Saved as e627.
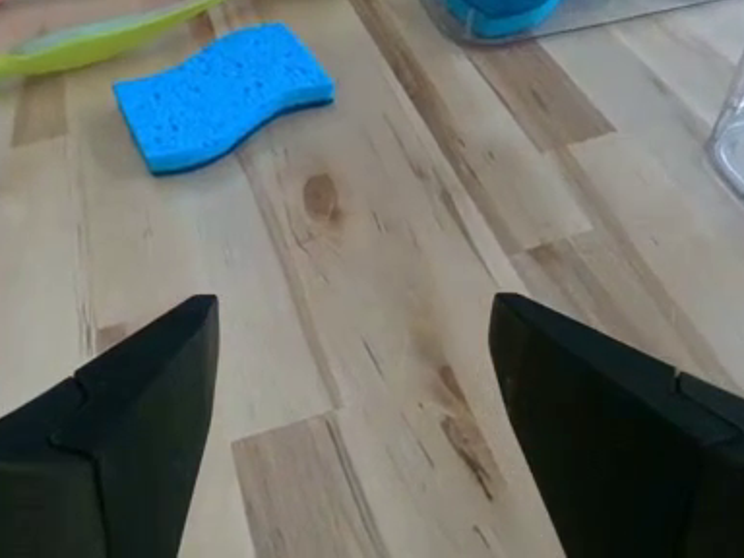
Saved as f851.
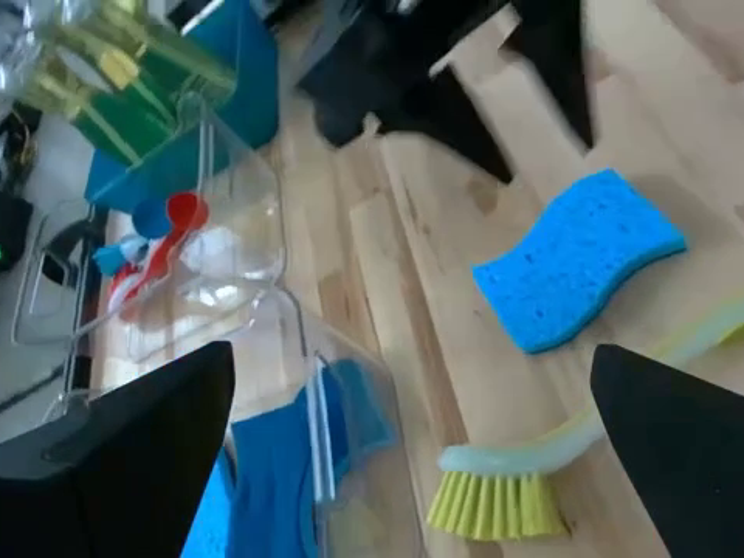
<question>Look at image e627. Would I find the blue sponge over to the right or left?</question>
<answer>Left</answer>
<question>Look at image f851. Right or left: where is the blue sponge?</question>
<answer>Right</answer>
